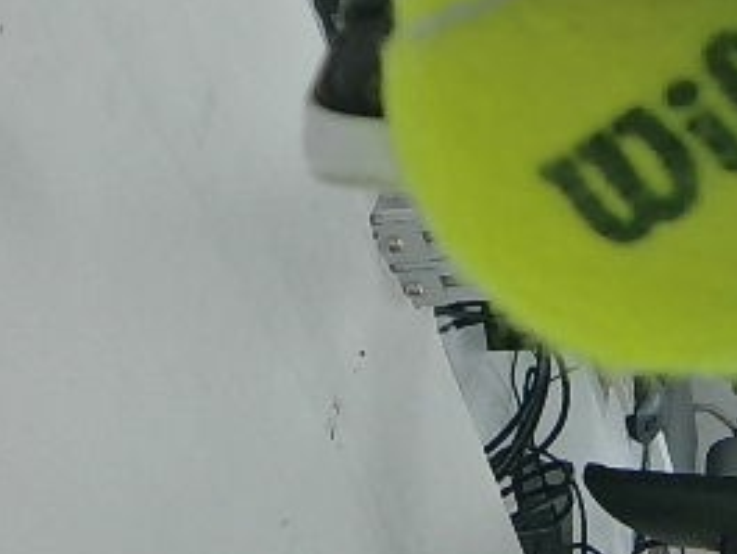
Relative to the camera, the surface at x=585, y=115 sits at a depth of 0.10 metres.
The picture puts the surface at x=510, y=82 at a depth of 0.10 metres.
The distance between the lens and the surface at x=296, y=12 is 0.58 metres.
When the surface at x=638, y=502 and the surface at x=198, y=118 are compared by camera distance, the farther is the surface at x=638, y=502.
The z-distance from the camera to the surface at x=179, y=366 is 0.48 metres.
